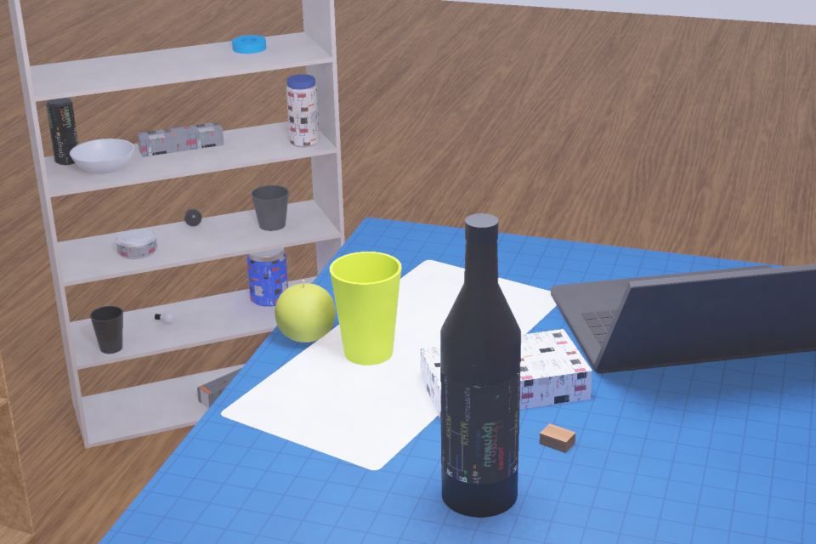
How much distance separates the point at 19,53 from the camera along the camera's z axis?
2526mm

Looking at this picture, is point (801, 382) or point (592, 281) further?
point (592, 281)

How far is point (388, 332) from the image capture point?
1.51 metres

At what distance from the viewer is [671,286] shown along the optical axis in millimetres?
1340

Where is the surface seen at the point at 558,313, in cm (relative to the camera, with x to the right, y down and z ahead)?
(18.9, 5.2, 162.5)

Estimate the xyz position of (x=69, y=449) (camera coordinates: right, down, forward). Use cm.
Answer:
(-74.5, 39.0, 285.1)

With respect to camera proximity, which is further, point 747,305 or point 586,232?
point 586,232

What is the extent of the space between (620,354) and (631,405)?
0.199 ft

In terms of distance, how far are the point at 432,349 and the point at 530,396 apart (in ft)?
0.42

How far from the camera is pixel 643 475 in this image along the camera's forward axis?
1.32m

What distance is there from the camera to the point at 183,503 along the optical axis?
129.1cm

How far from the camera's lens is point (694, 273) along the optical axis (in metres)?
1.69

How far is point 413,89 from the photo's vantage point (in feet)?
16.23

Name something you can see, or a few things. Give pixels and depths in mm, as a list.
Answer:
- laptop [691,316]: 1407 mm
- block [557,438]: 1356 mm

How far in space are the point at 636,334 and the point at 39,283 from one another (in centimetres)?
248.5

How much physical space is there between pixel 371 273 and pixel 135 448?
4.847 ft

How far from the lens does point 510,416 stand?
122.3 cm

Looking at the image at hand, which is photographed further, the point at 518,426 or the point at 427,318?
the point at 427,318
